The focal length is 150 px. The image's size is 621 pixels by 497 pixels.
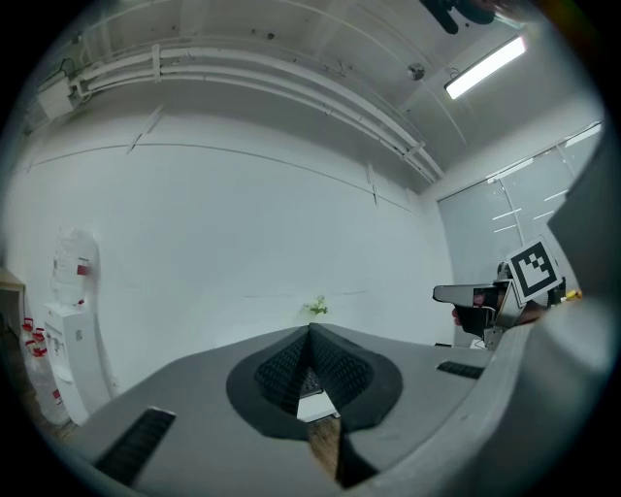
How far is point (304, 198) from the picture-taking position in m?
1.227

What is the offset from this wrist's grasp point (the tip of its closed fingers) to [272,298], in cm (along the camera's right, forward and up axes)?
(-26.3, 80.9, -27.6)

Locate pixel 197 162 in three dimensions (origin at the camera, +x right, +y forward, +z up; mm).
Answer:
(-899, 890, 683)

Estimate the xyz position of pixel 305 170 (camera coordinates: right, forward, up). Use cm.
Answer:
(-5.6, 132.1, 76.1)

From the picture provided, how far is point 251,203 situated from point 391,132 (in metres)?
1.910

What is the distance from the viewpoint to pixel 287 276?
100.4 cm

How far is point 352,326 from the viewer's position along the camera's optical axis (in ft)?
3.661

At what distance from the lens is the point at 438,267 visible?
204.5 cm

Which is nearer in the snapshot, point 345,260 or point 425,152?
point 345,260

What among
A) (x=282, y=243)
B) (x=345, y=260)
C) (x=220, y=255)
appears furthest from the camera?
(x=345, y=260)

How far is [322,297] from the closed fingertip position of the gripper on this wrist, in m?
0.963

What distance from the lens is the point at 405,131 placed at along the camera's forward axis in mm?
1323

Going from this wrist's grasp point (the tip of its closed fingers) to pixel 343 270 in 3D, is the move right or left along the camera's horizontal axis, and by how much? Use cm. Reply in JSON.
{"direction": "right", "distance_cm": 27.3}

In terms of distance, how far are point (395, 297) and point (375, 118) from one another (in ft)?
6.792

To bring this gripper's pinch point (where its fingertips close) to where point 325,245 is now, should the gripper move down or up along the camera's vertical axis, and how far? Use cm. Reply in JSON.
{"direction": "up", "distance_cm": 8.2}

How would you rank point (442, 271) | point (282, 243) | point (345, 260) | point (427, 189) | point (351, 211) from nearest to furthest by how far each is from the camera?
point (282, 243)
point (345, 260)
point (351, 211)
point (442, 271)
point (427, 189)

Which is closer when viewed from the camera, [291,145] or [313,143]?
[291,145]

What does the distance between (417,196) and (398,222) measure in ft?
4.271

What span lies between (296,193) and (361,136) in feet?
6.548

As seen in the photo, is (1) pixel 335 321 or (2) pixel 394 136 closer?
(1) pixel 335 321

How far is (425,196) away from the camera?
91.65 inches

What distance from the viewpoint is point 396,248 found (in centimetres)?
163.7

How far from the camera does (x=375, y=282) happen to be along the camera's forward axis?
135.2 centimetres

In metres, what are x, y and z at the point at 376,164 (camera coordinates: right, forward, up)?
(1.041, 2.012, 1.329)

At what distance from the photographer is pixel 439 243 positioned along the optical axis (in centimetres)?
208.5

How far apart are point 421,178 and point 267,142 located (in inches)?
116.08

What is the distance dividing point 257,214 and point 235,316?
71.3 centimetres
